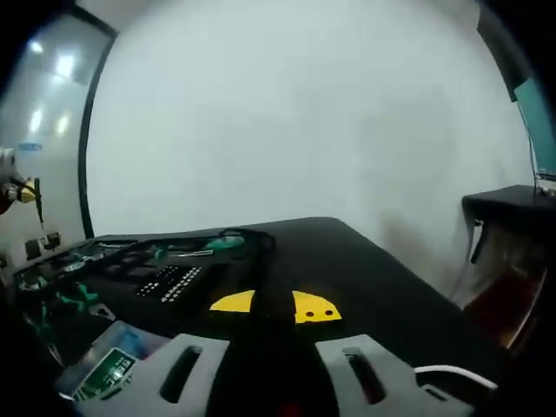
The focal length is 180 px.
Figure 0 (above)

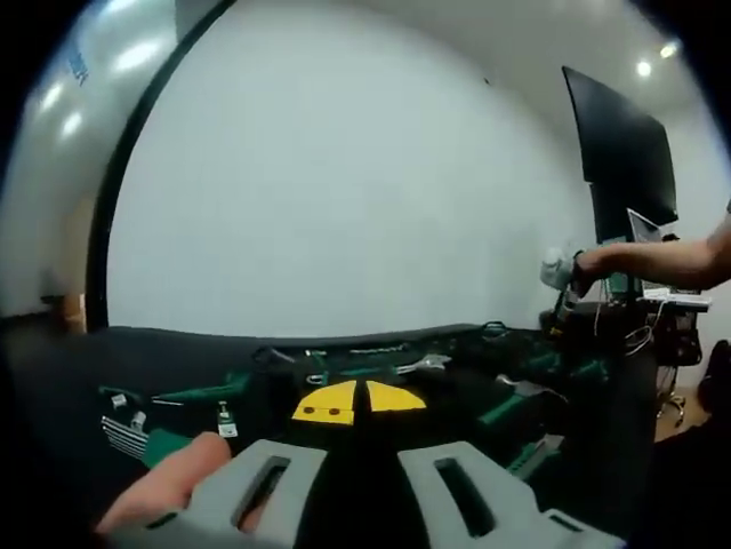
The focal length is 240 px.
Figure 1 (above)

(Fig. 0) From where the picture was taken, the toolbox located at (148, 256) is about 0.255 metres away.
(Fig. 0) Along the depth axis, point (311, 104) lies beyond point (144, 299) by 0.387 metres.
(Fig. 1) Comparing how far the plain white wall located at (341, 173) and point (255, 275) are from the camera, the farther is the plain white wall located at (341, 173).
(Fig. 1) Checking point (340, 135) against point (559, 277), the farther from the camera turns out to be point (340, 135).
